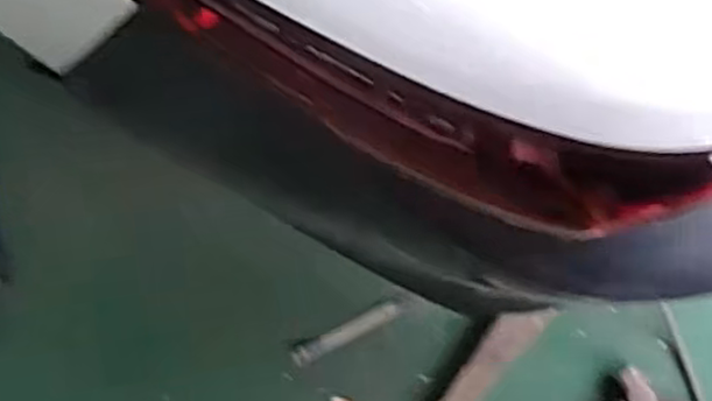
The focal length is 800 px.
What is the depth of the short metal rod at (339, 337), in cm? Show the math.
Endpoints: (290, 360), (402, 304)
True size ≈ 20.3 cm
Apparent size = √((402 − 290)² + (360 − 304)²) = 125 px
Depth = focal length × true size ÷ apparent size = 800 × 20.3 ÷ 125 = 129.9 cm
